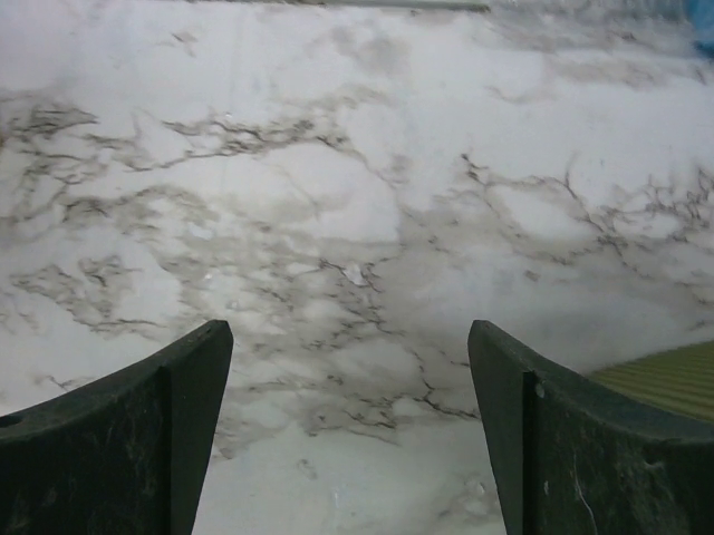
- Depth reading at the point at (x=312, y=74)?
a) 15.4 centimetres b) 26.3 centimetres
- b)
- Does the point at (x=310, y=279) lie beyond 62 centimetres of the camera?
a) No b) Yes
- a)
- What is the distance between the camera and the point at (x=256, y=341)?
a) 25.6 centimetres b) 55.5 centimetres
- a)
